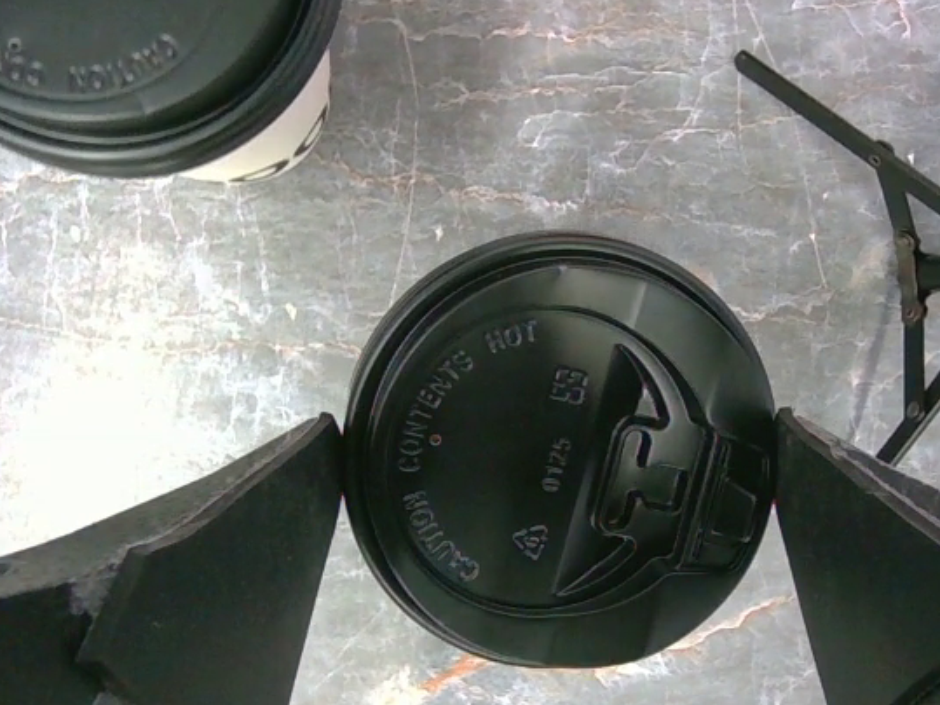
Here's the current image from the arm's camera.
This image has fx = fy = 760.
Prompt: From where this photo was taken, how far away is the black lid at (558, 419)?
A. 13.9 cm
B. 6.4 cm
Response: A

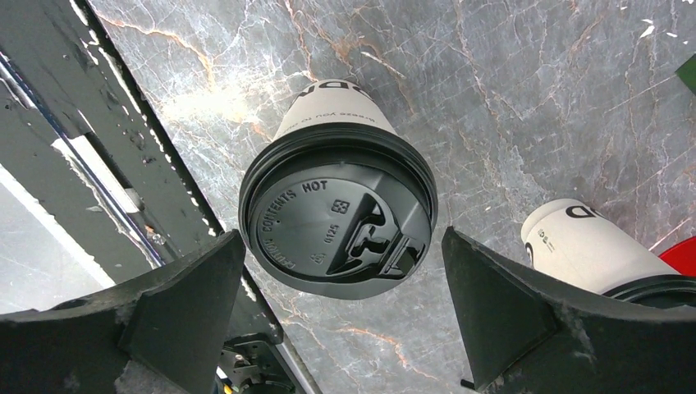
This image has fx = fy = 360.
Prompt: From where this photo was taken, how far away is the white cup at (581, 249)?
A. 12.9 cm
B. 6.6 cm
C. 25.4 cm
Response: C

